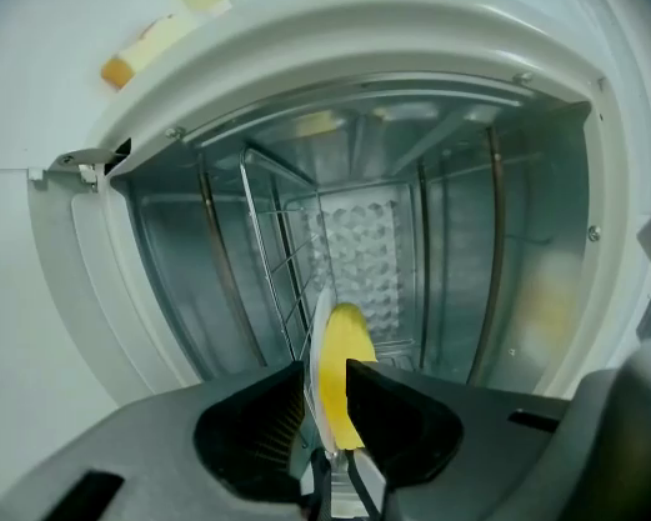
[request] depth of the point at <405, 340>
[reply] Maybe 30.8cm.
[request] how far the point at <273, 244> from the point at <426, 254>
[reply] Looks like 20.4cm.
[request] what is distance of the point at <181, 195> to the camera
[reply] Roughly 10.6cm.
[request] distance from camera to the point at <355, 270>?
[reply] 30.3cm, roughly.
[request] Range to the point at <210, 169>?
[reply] Around 9.0cm.
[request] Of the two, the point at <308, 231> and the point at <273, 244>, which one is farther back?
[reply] It would be the point at <308, 231>.
